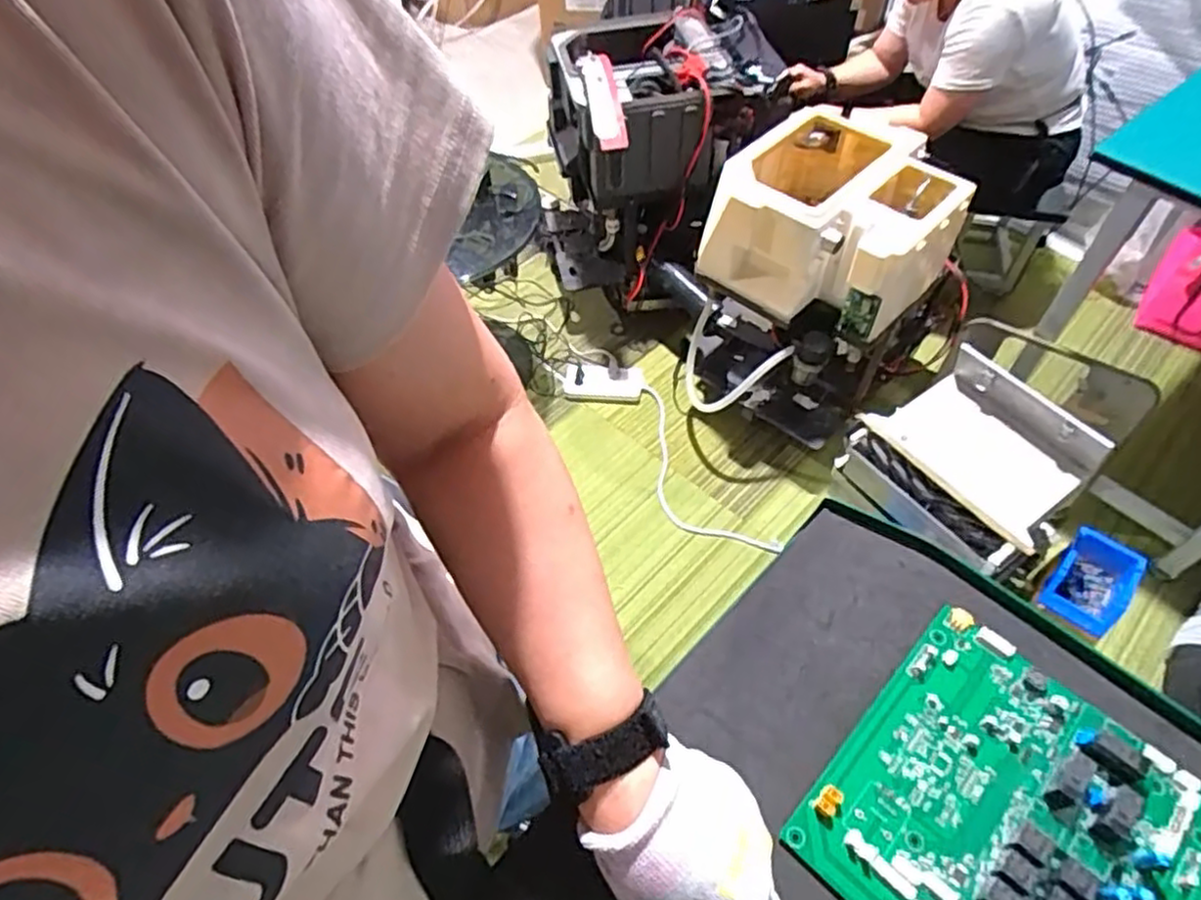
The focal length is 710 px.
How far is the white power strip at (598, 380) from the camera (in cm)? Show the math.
Edge pixels: (561, 380), (645, 385)
Real size ≈ 21.0 cm
Size in pixels = √((645 - 561)² + (385 - 380)²) = 84 px
Distance = focal length × real size / size in pixels = 710 × 21.0 / 84 = 177.5 cm
